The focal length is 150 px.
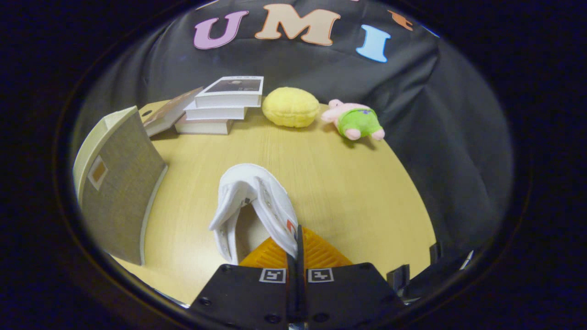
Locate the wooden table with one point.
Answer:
[353, 184]

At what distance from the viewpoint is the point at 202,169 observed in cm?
25.5

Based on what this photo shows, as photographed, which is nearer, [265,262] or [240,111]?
[265,262]

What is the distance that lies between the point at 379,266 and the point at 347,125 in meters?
0.387

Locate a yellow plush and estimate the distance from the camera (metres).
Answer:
(290, 107), 0.342 metres

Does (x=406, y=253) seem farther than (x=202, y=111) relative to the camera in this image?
No

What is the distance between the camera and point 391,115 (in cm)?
69.6

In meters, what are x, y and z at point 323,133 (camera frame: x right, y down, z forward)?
(0.078, -0.128, 0.430)

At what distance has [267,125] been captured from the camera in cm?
40.3

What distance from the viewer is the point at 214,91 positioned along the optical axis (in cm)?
27.7

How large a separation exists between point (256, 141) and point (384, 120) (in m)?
0.764

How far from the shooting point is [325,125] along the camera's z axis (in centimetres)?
47.3

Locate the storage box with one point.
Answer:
[119, 184]

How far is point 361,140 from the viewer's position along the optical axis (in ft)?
1.505

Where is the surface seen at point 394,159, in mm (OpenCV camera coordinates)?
(323, -43, 424)

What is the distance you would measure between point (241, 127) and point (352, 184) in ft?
1.061

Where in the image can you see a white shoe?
(268,201)

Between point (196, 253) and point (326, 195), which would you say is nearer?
point (196, 253)

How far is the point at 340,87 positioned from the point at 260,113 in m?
0.461

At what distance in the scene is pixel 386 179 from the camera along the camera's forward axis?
342 mm

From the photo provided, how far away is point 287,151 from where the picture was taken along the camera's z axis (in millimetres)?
340
